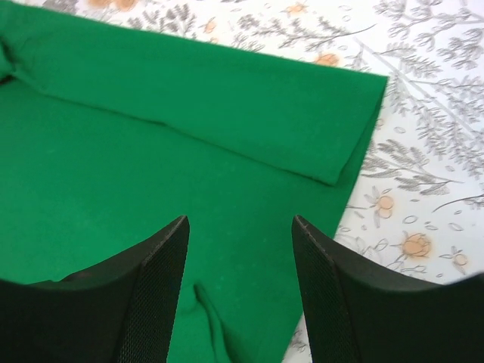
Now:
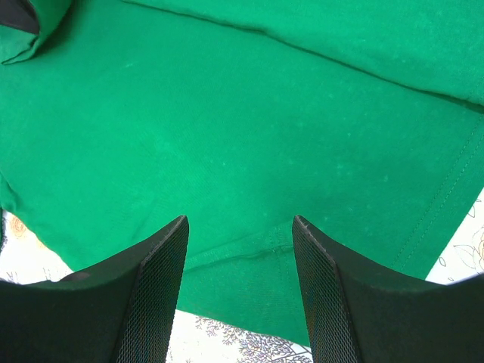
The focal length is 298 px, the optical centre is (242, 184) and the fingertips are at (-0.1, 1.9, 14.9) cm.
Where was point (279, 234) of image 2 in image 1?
[183, 297]
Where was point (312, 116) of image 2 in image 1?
[206, 192]
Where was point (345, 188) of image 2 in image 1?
[234, 251]
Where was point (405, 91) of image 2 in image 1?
[271, 169]
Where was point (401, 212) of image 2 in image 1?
[278, 267]
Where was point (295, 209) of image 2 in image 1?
[196, 272]
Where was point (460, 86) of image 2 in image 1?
[307, 166]
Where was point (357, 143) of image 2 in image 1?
[241, 213]
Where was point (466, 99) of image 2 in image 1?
[311, 176]
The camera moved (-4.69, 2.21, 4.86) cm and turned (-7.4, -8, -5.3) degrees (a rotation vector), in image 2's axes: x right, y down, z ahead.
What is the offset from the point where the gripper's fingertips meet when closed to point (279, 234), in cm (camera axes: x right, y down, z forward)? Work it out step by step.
Match in image 1: (183, 297)
Lens distortion: small
Corrected for the turn = (183, 297) rotated by (7.4, 8, 5.3) degrees = (219, 249)
Disparity in x = 219 - 279 = -60 px
Pixels from centre = 219 - 242 = -23 px
Depth = (focal length * move right - pixels from centre * move ahead) / disparity = (298 * (-4.69) - (-23) * 4.86) / (-60) = (-1397.62 - (-111.78)) / (-60) = -1285.84 / (-60) = 21.4 cm
Right of the camera = (x - centre x) * depth / focal length = (279 - 242) * 21.4 / 298 = 2.7 cm
Down from the camera = (y - centre y) * depth / focal length = (234 - 184) * 21.4 / 298 = 3.6 cm
Offset = (right, down, depth) - fingertips = (2.7, 3.6, 21.4) - (-0.1, 1.9, 14.9) = (2.8, 1.7, 6.5) cm
Is that point where the fingertips would close? no
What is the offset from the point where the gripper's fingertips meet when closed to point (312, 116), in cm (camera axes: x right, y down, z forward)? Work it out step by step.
Match in image 1: (206, 192)
Lens distortion: small
Corrected for the turn = (206, 192) rotated by (7.4, 8, 5.3) degrees = (249, 152)
Disparity in x = 249 - 312 = -63 px
Pixels from centre = 249 - 242 = 7 px
Depth = (focal length * move right - pixels from centre * move ahead) / disparity = (298 * (-4.69) - 7 * 4.86) / (-63) = (-1397.62 - 34.02) / (-63) = -1431.64 / (-63) = 22.7 cm
Right of the camera = (x - centre x) * depth / focal length = (312 - 242) * 22.7 / 298 = 5.3 cm
Down from the camera = (y - centre y) * depth / focal length = (116 - 184) * 22.7 / 298 = -5.2 cm
Offset = (right, down, depth) - fingertips = (5.3, -5.2, 22.7) - (-0.1, 1.9, 14.9) = (5.4, -7.1, 7.8) cm
Is that point where the fingertips would close? no
